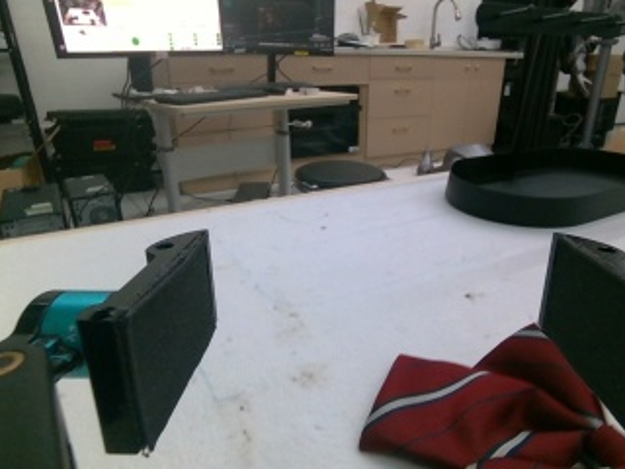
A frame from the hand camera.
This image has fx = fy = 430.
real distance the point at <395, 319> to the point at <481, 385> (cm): 7.8
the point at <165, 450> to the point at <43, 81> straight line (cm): 305.6
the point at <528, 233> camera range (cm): 37.1
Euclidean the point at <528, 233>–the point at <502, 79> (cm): 347.8
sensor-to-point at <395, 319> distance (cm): 25.3
